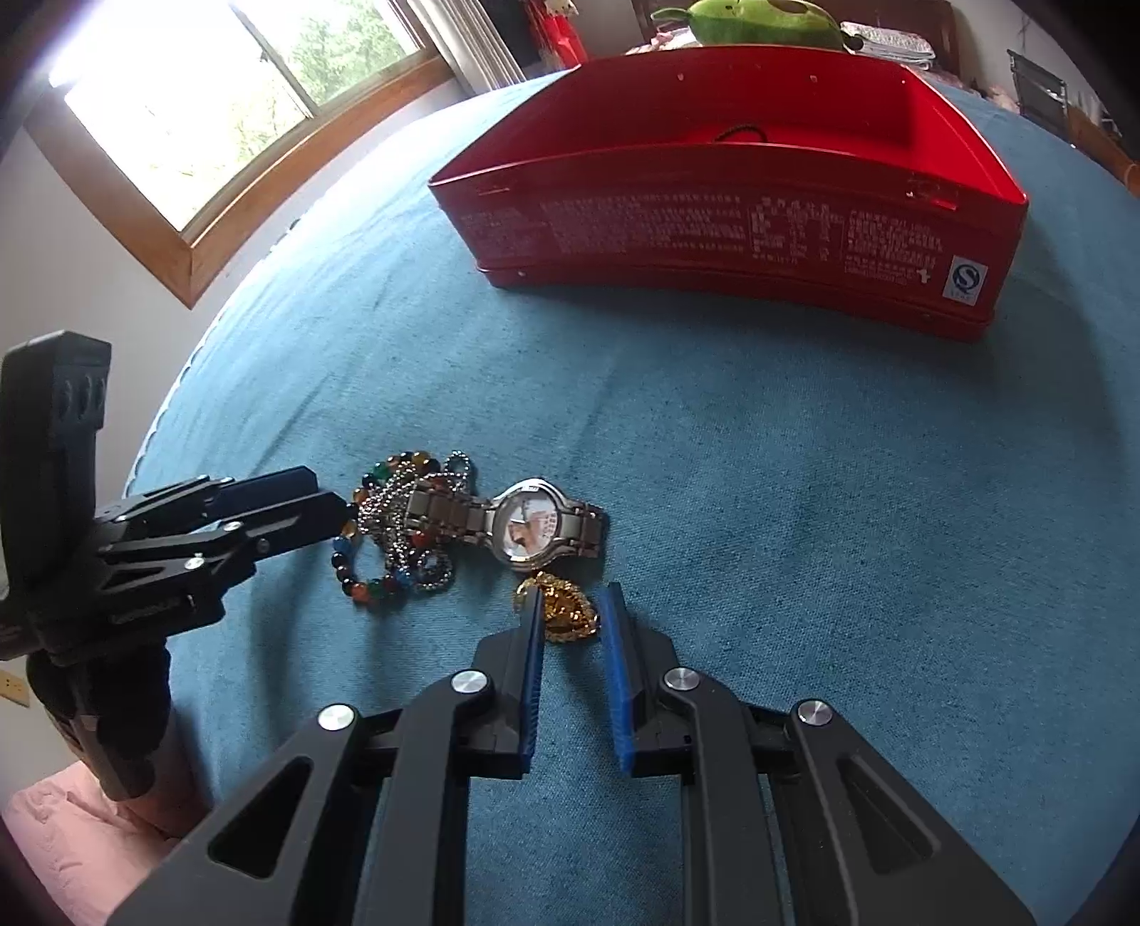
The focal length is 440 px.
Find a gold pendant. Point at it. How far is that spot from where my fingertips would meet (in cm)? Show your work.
Where the fingertips would meet: pixel (573, 605), depth ≈ 12.9 cm
Gold pendant: pixel (563, 605), depth ≈ 12.6 cm
Forward = object depth − fingertip depth = 12.6 − 12.9 = -0.3 cm
Right of the fingertips ≈ -0.3 cm
Down from the fingertips ≈ -0.1 cm
Distance = √(forward² + right² + down²) = √((-0.3)² + (-0.3)² + (-0.1)²) = 0.4 cm
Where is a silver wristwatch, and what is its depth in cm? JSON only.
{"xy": [534, 527], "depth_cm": 13.9}
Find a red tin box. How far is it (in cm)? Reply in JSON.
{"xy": [749, 213], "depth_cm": 11.9}
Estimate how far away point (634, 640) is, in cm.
9.6
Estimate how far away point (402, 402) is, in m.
0.20
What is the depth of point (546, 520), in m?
0.14
